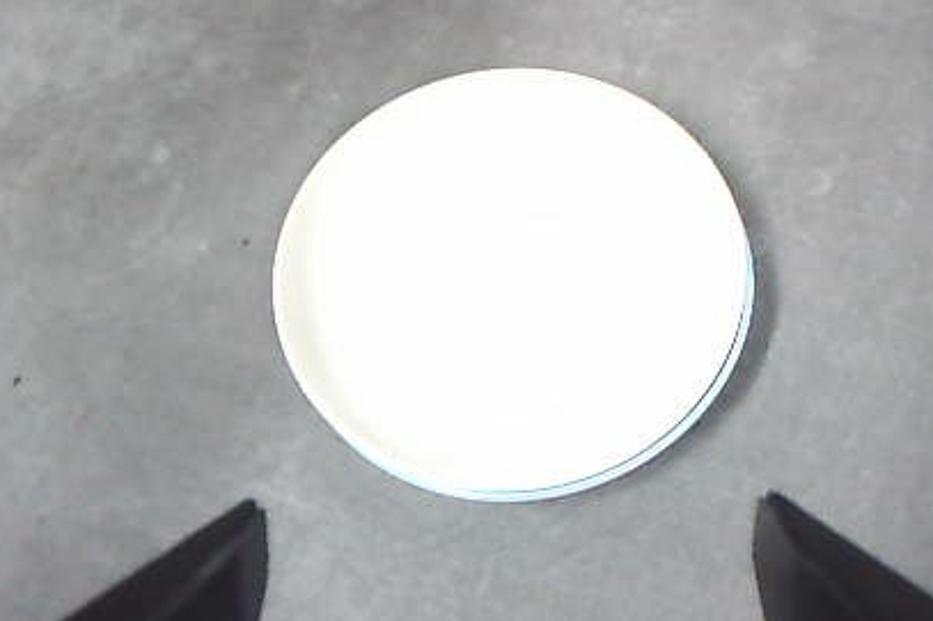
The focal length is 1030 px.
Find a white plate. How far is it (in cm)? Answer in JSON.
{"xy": [514, 269], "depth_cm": 47.5}
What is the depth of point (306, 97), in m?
0.551
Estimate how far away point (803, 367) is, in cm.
43.6
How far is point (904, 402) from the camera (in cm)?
42.0
